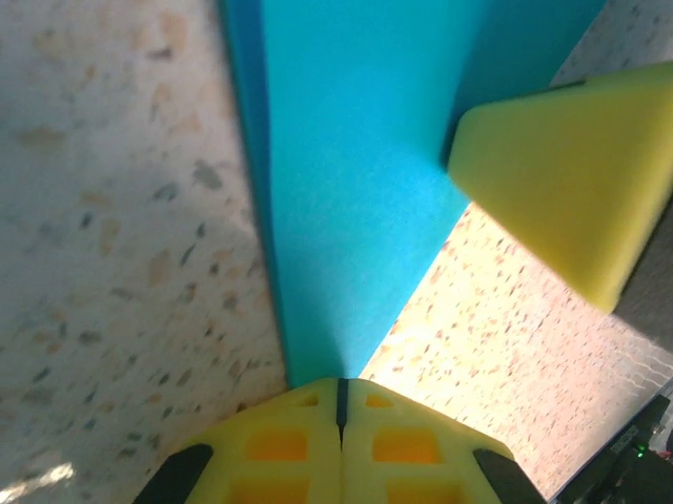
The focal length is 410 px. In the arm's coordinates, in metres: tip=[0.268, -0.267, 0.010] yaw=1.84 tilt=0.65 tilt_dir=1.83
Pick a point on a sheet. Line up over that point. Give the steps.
Sheet: at (347, 189)
Going straight down, the gripper lands at: (335, 395)
Gap right in the picture: about 0.002 m
Gap up in the picture: about 0.050 m
Picture right, in the arm's axes = (cos(yaw), sin(yaw)) = (cos(1.84), sin(1.84)) = (-0.266, 0.964)
Picture up, in the arm's axes = (-sin(yaw), cos(yaw)) = (-0.964, -0.266)
Move = gap right * picture right + gap up * picture up = 0.002 * (-0.266, 0.964) + 0.050 * (-0.964, -0.266) = (-0.049, -0.011) m
Goal = tip + move = (0.268, -0.267) + (-0.049, -0.011) = (0.219, -0.278) m
Length of the move = sqrt((-0.049)^2 + (-0.011)^2) = 0.050 m
Lined up before the move (within 0.02 m)? 0.050 >= 0.02, so no
